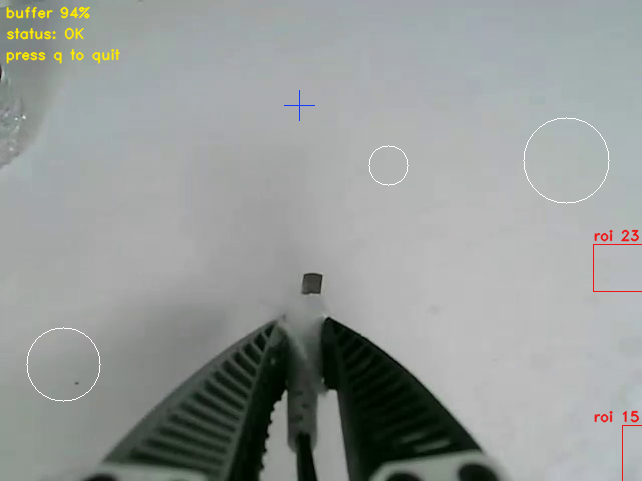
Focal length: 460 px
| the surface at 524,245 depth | 0.191m. |
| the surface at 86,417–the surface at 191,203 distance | 0.085m. |
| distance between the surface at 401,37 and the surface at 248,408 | 0.208m. |
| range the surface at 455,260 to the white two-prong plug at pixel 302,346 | 0.089m. |
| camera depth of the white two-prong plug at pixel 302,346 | 0.124m. |
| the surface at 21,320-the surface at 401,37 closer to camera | The surface at 21,320. |
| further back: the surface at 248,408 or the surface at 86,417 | The surface at 86,417. |
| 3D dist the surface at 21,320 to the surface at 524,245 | 0.195m. |
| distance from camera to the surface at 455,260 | 0.186m. |
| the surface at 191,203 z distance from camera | 0.187m. |
